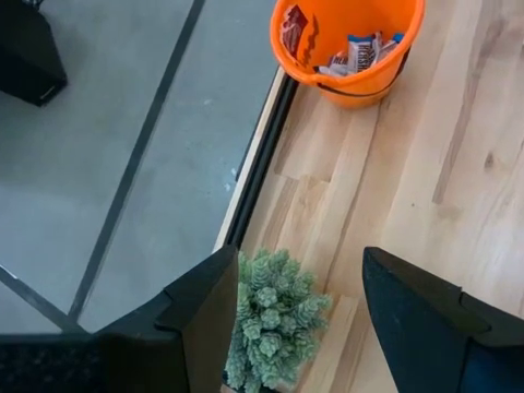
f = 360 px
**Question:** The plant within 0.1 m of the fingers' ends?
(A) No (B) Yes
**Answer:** A

